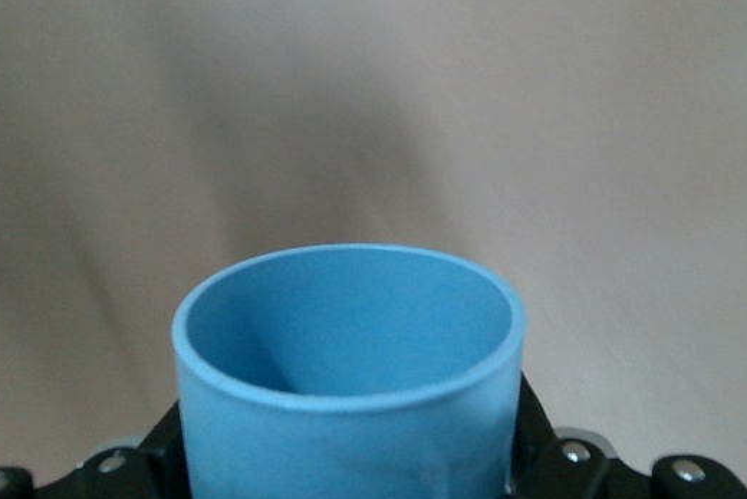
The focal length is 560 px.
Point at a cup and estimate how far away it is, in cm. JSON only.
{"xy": [348, 373], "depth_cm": 15.3}
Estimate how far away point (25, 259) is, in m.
0.31
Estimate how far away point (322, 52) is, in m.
0.30
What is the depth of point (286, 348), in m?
0.15
